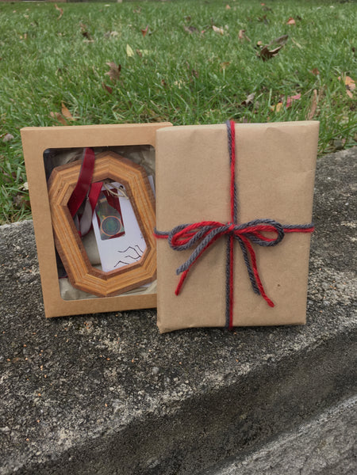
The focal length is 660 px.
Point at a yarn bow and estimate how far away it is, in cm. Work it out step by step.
Position in the image: (234, 230)
Edge pixels: (156, 237), (310, 232)
Apparent size = sqrt((310 - 156)^2 + (237 - 232)^2) = 154 px
Real size: about 12.3 cm
Distance = focal length * real size / apparent size = 660 * 12.3 / 154 = 52.7 cm
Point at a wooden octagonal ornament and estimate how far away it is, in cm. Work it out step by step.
Position in the image: (74, 239)
Edge pixels: (96, 157), (110, 294)
Apparent size = sqrt((110 - 96)^2 + (294 - 157)^2) = 138 px
Real size: about 11.8 cm
Distance = focal length * real size / apparent size = 660 * 11.8 / 138 = 56.4 cm
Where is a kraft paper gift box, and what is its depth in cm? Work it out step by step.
Position in the image: (258, 199)
Edge pixels: (223, 325), (247, 124)
Apparent size = sqrt((247 - 223)^2 + (325 - 124)^2) = 202 px
Real size: about 16.2 cm
Distance = focal length * real size / apparent size = 660 * 16.2 / 202 = 52.9 cm
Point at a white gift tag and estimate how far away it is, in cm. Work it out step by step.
Position in the image: (124, 242)
Edge pixels: (117, 268), (123, 187)
Apparent size = sqrt((123 - 117)^2 + (268 - 187)^2) = 81 px
Real size: about 7.1 cm
Distance = focal length * real size / apparent size = 660 * 7.1 / 81 = 57.9 cm
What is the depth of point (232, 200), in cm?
52.1
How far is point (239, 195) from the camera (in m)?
0.524
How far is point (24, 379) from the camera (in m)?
0.521
